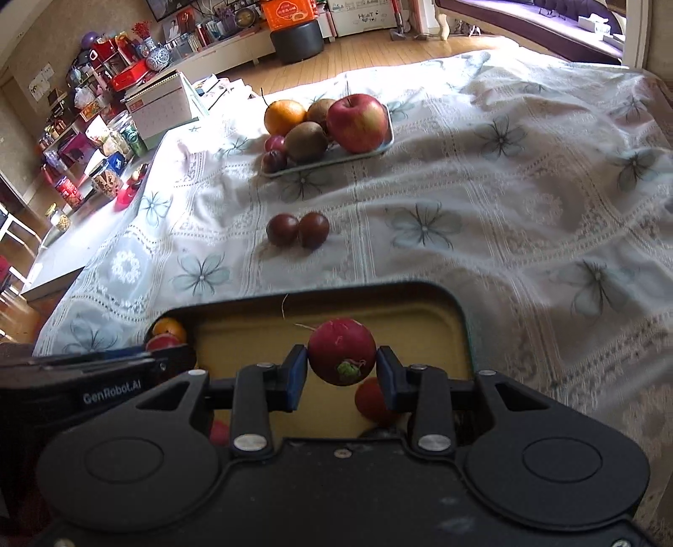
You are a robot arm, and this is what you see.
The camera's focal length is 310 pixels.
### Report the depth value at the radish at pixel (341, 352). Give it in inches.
About 5.1 in

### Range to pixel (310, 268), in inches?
About 12.9 in

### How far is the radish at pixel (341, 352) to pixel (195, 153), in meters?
About 0.504 m

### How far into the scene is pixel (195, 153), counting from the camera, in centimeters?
About 48.1 cm

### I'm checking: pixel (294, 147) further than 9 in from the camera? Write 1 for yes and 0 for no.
1

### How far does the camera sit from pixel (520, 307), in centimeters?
About 20.6 cm

